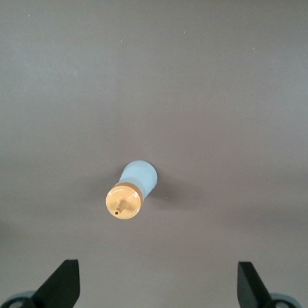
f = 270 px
Distance from the fingertips to the sauce at pixel (131, 190): 24.3 centimeters.
